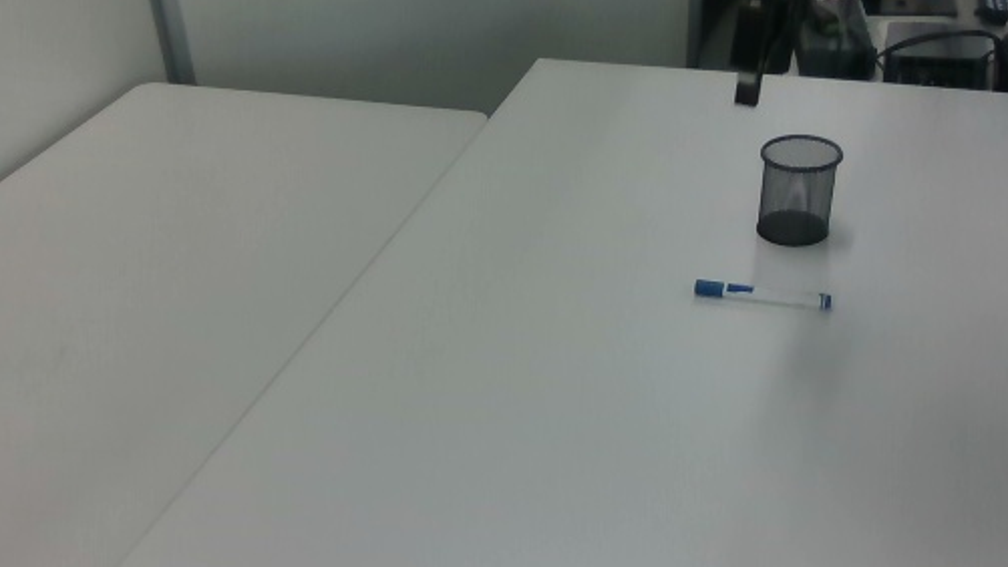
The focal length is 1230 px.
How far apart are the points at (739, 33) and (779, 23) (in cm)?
4.8
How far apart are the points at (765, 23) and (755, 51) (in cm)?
2.5
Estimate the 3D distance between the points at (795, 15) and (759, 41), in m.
0.091
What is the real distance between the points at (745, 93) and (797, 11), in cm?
9.3
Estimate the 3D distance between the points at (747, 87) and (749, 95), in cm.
0.8
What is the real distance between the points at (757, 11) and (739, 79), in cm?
7.1
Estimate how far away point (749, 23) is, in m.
1.078
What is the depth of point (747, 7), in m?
1.076
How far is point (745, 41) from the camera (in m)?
1.087
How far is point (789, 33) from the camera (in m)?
1.182
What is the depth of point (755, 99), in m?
1.136
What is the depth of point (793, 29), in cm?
117.0
